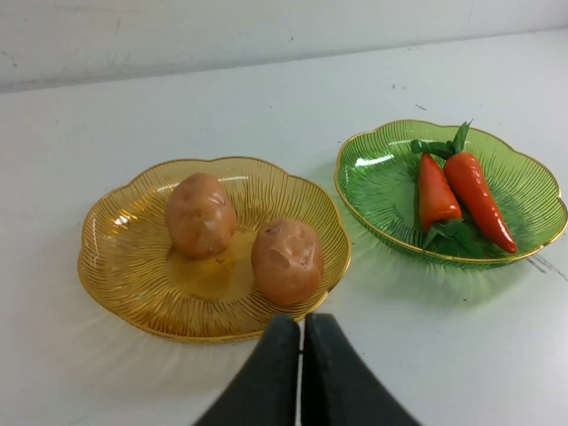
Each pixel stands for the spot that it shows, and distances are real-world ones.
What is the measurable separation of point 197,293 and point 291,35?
0.511 metres

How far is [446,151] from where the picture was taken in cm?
66.5

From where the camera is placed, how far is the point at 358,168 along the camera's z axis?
64.3cm

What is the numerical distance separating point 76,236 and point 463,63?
2.394 ft

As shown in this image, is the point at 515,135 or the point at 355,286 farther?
the point at 515,135

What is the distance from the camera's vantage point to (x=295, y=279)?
45.0 centimetres

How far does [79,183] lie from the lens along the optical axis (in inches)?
24.24

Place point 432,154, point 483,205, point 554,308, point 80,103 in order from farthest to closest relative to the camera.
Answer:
point 80,103
point 432,154
point 483,205
point 554,308

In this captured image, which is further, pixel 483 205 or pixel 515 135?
pixel 515 135

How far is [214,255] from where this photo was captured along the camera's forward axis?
0.512 meters

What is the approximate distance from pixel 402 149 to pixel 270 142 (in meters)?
0.169

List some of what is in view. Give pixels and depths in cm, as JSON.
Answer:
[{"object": "green plate", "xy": [537, 195], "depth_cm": 59.3}, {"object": "carrots", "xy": [475, 192], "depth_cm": 58.2}, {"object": "amber plate", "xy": [117, 273], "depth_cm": 49.7}]

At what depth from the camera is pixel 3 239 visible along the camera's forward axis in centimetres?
54.1

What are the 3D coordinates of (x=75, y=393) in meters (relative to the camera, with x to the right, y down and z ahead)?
(-0.162, 0.141, 0.418)

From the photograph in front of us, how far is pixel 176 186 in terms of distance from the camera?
0.526 meters

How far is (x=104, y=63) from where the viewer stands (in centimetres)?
77.3

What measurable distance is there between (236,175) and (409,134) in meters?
0.241

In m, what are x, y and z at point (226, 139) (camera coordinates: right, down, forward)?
(-0.076, -0.096, 0.703)
